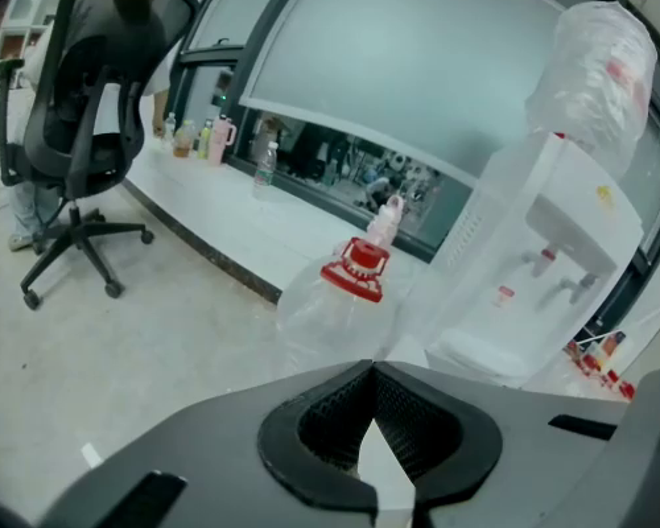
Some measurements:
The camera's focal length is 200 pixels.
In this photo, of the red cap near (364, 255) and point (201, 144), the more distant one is point (201, 144).
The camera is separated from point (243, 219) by 77 cm.
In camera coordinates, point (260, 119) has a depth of 105 cm.
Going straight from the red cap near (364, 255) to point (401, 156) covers 69 cm.
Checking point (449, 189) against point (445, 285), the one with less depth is point (445, 285).
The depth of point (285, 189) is 98 cm.
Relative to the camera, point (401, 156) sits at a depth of 80 cm.
